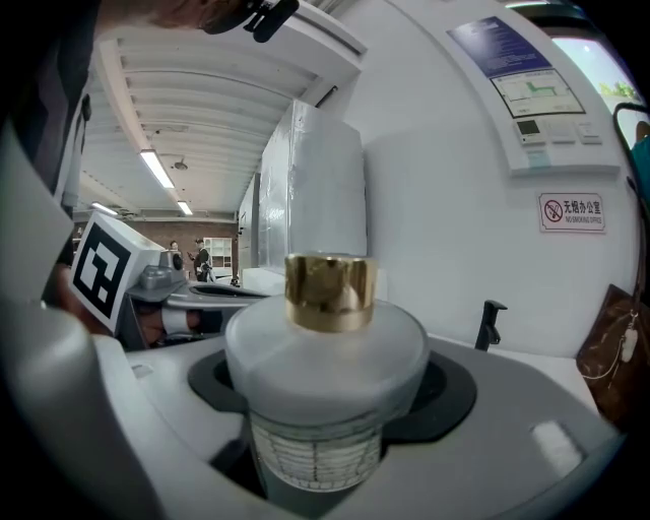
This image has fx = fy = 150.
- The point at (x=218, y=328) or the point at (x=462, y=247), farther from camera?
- the point at (x=462, y=247)
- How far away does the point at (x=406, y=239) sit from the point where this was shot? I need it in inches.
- approximately 21.5 in
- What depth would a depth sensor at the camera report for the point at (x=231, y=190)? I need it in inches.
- approximately 121.3 in
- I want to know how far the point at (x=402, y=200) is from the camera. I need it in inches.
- approximately 21.7 in
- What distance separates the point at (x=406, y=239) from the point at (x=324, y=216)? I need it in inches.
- approximately 12.8 in
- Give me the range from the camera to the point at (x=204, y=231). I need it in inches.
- approximately 153.6 in
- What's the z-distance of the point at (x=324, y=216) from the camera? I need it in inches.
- approximately 19.5 in
